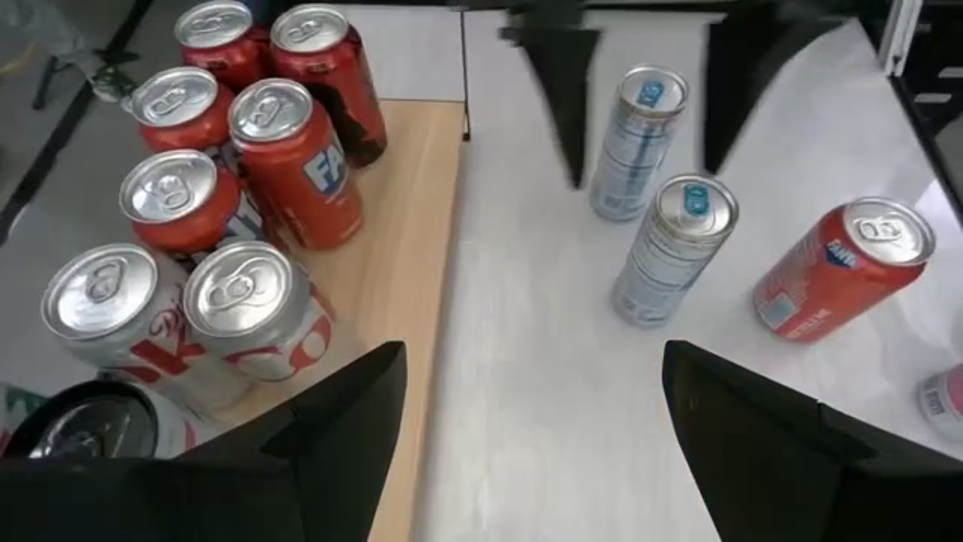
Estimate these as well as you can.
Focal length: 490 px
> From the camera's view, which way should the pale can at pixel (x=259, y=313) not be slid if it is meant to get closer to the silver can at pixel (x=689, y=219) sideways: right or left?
left
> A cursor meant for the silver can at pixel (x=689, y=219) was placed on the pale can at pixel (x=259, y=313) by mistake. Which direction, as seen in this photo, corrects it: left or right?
right
